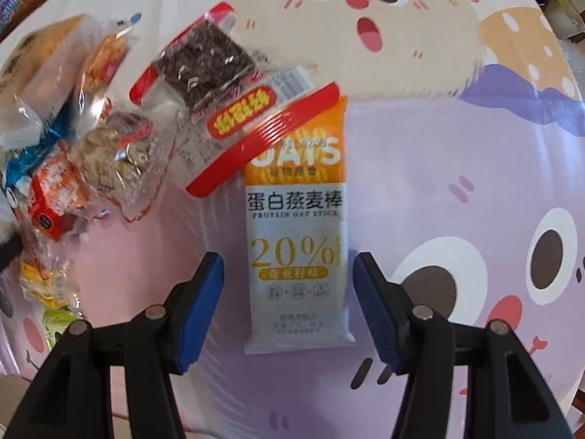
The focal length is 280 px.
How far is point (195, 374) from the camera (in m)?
0.128
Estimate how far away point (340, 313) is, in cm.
10.9
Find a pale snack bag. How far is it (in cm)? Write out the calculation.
Position in the image: (295, 182)
Opposite edges: (246, 227), (346, 224)
Size in pixels = sqrt((346 - 246)**2 + (227 - 224)**2) = 100 px
Real size ~ 4.1 cm
Distance = focal length * real size / size in pixels = 280 * 4.1 / 100 = 11.5 cm
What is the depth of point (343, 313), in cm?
11.0
